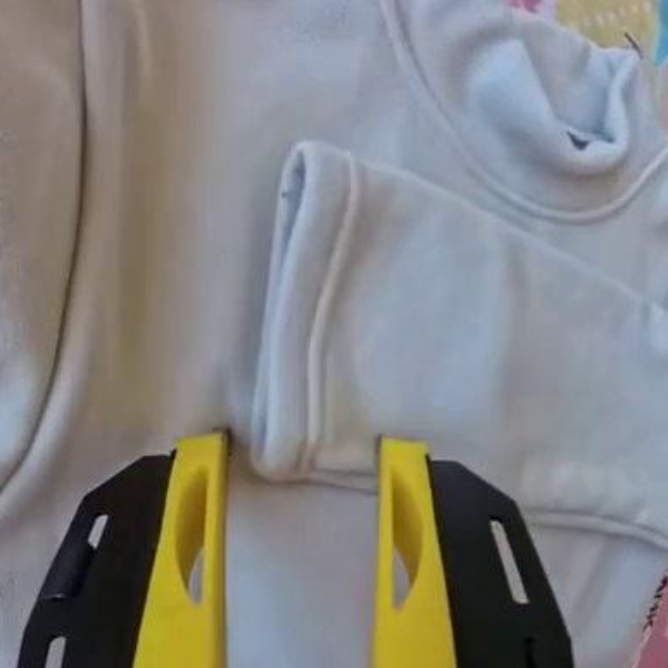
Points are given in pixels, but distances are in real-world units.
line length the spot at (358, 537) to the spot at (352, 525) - 0.005 meters
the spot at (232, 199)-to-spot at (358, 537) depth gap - 0.024 meters
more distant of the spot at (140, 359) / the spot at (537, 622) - the spot at (140, 359)
